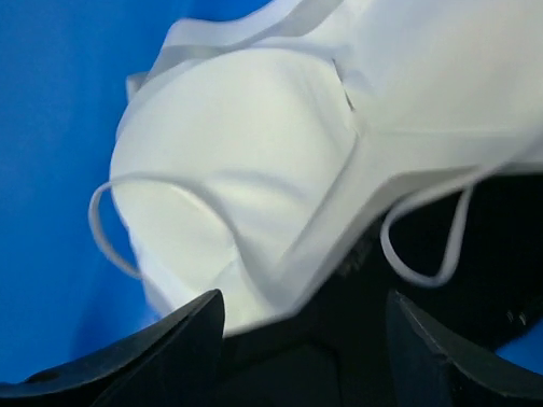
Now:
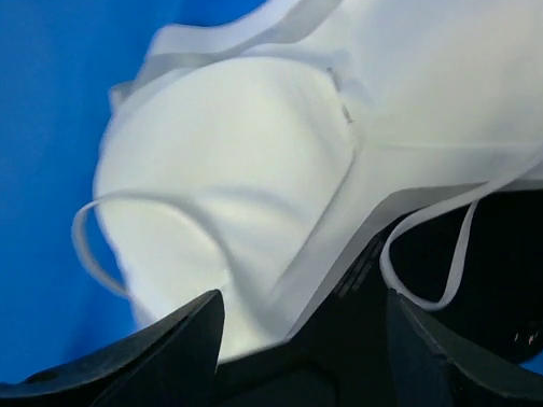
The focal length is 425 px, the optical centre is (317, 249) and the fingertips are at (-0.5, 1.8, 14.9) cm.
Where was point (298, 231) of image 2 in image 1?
[302, 213]
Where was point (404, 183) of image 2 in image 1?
[402, 167]
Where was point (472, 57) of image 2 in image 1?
[467, 50]
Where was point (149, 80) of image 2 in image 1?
[162, 70]
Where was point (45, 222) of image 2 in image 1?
[63, 201]
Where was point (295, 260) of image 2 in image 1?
[299, 239]
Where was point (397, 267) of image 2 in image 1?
[396, 247]
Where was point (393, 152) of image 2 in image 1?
[392, 137]
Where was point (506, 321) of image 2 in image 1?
[500, 299]
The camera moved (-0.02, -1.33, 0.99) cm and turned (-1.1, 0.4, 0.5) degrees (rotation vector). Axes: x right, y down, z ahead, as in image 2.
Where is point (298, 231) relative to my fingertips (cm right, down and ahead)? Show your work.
Match in image 1: (302, 213)
Lens distortion: small
With the camera's turn undone = (302, 213) rotated by (1.1, -0.4, -0.5) degrees = (299, 205)
Shift in y = 205 − 231 = -26 px
Pixels from centre = 205 − 249 = -44 px
Depth = (focal length × move down − pixels from centre × move ahead) ÷ shift = (425 × (-1.33) − (-44) × 0.99) ÷ (-26) = (-565.25 − (-43.56)) ÷ (-26) = -521.69 ÷ (-26) = 20.1 cm
Right of the camera = (x − centre x) × depth ÷ focal length = (298 − 317) × 20.1 ÷ 425 = -0.9 cm
Down from the camera = (y − centre y) × depth ÷ focal length = (231 − 249) × 20.1 ÷ 425 = -0.9 cm
Offset = (right, down, depth) − fingertips = (-0.9, -0.9, 20.1) − (-0.5, 1.8, 14.9) = (-0.4, -2.7, 5.2) cm
Is that point where the fingertips would close? no
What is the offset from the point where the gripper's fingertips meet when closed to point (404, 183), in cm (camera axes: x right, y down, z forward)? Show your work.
Match in image 1: (402, 167)
Lens distortion: small
With the camera's turn undone = (402, 167) rotated by (1.1, -0.4, -0.5) degrees = (398, 158)
Shift in y = 158 − 183 = -25 px
Pixels from centre = 158 − 249 = -91 px
Depth = (focal length × move down − pixels from centre × move ahead) ÷ shift = (425 × (-1.33) − (-91) × 0.99) ÷ (-25) = (-565.25 − (-90.09)) ÷ (-25) = -475.16 ÷ (-25) = 19.0 cm
Right of the camera = (x − centre x) × depth ÷ focal length = (404 − 317) × 19.0 ÷ 425 = 3.9 cm
Down from the camera = (y − centre y) × depth ÷ focal length = (183 − 249) × 19.0 ÷ 425 = -3.0 cm
Offset = (right, down, depth) − fingertips = (3.9, -3.0, 19.0) − (-0.5, 1.8, 14.9) = (4.4, -4.8, 4.1) cm
Is that point where the fingertips would close? no
